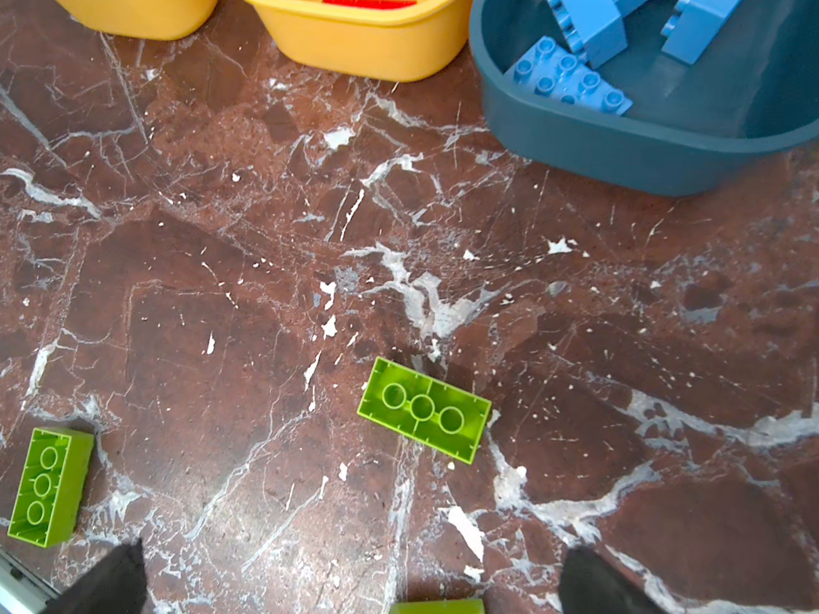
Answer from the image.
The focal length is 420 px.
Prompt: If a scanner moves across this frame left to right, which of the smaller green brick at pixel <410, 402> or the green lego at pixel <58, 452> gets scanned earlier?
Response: The green lego.

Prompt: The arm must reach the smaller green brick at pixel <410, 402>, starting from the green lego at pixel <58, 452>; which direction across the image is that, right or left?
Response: Right.

